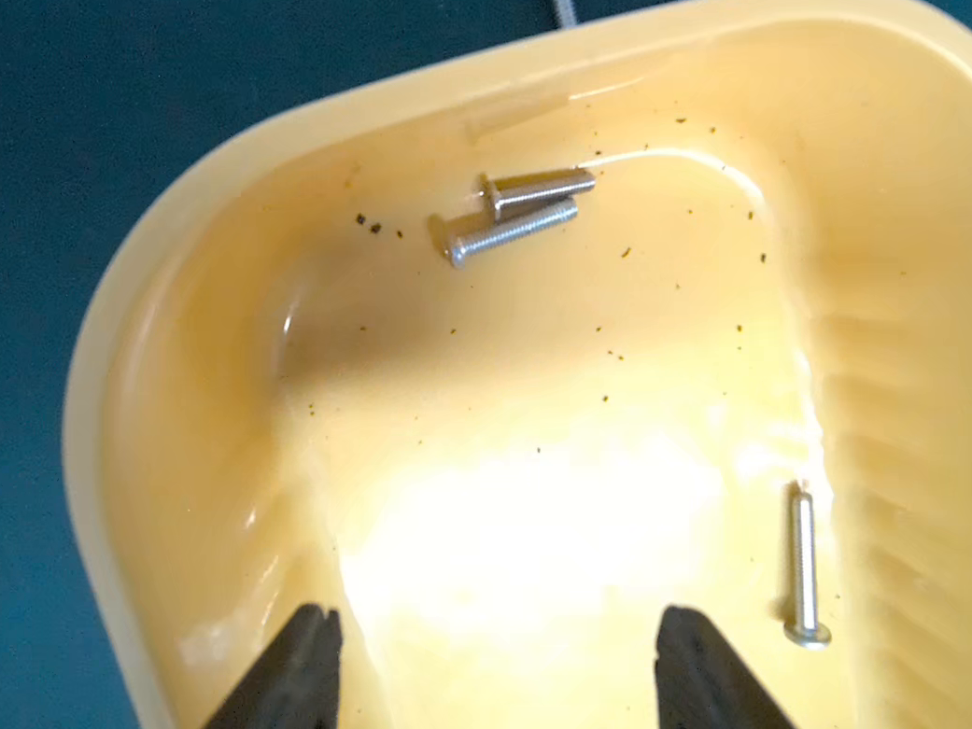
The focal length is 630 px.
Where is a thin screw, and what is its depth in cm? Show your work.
Location: (463, 245)
Edge pixels: (447, 253), (571, 199)
Size in the image = √((571 − 447)² + (253 − 199)²) = 135 px
Physical size ≈ 3.3 cm
Distance from the camera = focal length × physical size / size in the image = 630 × 3.3 / 135 = 15.4 cm
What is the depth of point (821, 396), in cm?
16.9
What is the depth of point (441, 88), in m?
0.09
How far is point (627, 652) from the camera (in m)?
0.17
